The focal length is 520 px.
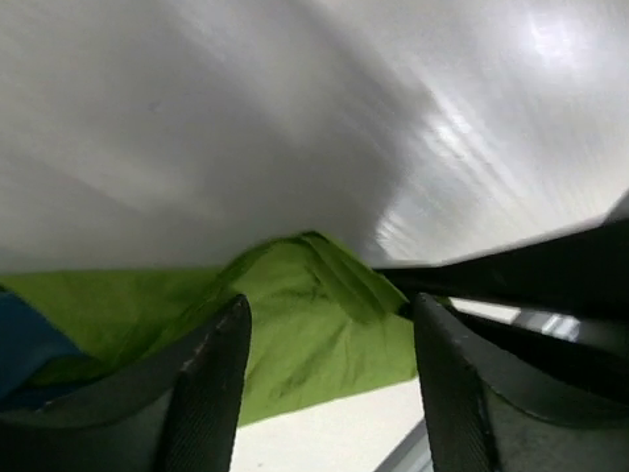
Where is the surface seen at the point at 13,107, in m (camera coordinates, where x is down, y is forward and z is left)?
(-0.027, 0.110, 0.063)

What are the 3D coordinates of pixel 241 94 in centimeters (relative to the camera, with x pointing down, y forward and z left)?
(-3.7, 13.4, 1.9)

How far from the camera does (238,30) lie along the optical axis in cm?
12.5

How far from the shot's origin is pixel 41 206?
0.404 ft

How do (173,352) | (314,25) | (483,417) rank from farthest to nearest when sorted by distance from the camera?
(314,25)
(173,352)
(483,417)

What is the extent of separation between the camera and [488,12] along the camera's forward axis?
16.3 centimetres

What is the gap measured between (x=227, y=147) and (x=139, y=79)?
29mm

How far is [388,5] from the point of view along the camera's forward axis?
14.3cm

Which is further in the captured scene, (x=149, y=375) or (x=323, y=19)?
(x=323, y=19)

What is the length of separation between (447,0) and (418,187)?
0.064 m

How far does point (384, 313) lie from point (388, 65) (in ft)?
0.260

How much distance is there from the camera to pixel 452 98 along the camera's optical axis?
0.175 metres

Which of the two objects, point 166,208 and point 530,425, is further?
point 166,208

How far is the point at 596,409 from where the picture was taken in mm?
65

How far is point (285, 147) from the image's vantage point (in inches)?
5.89

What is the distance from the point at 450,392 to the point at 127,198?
9.1 cm

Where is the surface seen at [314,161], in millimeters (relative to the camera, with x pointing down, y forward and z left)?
(-23, 158, 0)

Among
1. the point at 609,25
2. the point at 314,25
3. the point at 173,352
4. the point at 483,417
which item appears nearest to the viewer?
the point at 483,417

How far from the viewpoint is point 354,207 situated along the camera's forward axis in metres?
0.177

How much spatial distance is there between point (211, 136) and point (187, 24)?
2.8 centimetres

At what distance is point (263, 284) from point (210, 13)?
79 mm

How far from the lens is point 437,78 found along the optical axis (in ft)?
0.546

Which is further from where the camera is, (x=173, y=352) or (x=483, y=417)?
(x=173, y=352)
